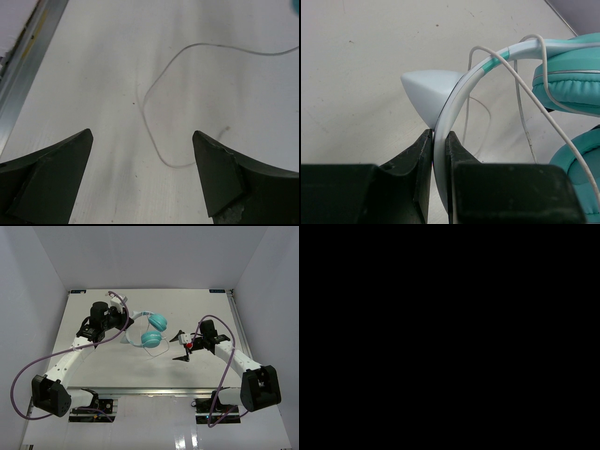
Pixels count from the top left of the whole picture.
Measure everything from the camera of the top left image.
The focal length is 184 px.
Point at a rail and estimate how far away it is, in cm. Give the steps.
Position in the image: (28, 51)
Endpoints: (5, 64), (34, 77)
Apparent size = √((34 − 5)² + (77 − 64)²) = 32 px
Real size ≈ 4.5 cm
Depth = focal length × real size ÷ apparent size = 184 × 4.5 ÷ 32 = 25.9 cm
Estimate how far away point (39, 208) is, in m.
0.081
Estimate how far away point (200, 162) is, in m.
0.134
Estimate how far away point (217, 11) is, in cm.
44.5
